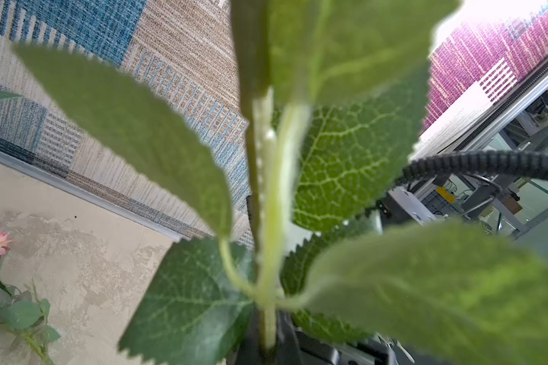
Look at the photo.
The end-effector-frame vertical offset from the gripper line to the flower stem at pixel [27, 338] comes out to 9 inches down.
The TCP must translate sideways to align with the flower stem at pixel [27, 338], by 12 inches to the left.
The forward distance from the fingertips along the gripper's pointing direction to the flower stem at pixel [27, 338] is 5 inches.
